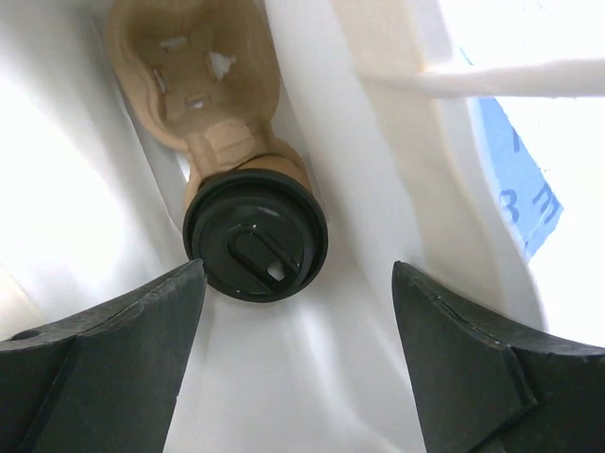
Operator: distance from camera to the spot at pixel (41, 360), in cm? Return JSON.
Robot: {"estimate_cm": 6.0}
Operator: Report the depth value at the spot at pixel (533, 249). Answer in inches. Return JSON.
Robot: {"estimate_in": 22.9}
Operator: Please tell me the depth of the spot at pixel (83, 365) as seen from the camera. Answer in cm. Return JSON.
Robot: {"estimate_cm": 7.1}
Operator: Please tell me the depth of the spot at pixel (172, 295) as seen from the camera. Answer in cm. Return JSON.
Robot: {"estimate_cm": 11.5}
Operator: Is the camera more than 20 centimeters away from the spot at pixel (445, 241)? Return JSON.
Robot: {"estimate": false}
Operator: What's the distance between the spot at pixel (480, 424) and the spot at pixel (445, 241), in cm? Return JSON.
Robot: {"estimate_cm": 5.8}
